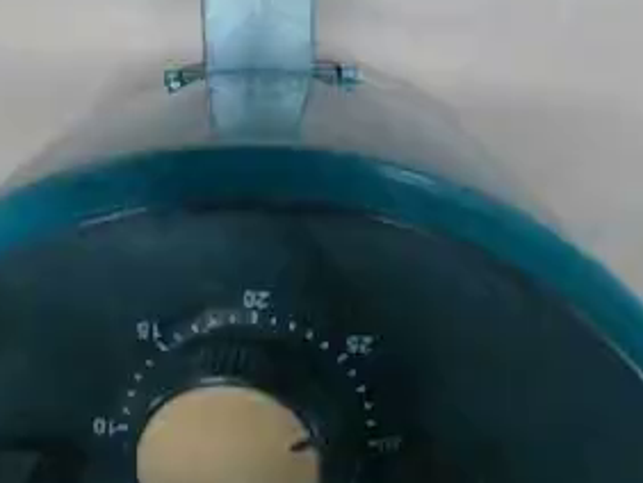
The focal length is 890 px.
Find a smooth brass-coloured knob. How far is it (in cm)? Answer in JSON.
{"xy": [229, 468], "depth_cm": 14.4}
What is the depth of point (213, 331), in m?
0.159
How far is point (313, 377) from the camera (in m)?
0.157
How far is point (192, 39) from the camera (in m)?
0.413
